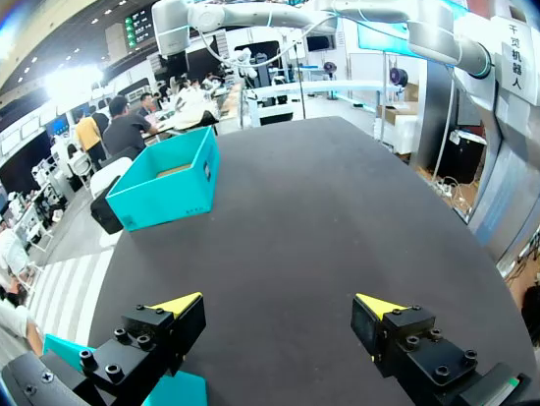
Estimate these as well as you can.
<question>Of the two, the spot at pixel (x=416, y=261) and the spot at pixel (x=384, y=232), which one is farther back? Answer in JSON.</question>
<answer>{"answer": "spot at pixel (x=384, y=232)"}</answer>
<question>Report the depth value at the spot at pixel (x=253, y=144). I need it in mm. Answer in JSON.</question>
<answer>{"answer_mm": 877}</answer>
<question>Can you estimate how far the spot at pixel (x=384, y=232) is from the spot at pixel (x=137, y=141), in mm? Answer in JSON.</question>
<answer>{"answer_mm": 1944}</answer>
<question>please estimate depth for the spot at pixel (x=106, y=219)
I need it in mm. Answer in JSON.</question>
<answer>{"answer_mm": 1116}</answer>
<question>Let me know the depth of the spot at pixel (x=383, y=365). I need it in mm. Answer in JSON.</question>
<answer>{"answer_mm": 57}</answer>
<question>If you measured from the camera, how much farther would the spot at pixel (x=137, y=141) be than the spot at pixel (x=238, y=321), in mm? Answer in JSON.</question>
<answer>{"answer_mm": 1237}</answer>
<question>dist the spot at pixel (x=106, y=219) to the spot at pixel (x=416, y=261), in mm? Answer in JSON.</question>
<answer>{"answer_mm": 1638}</answer>
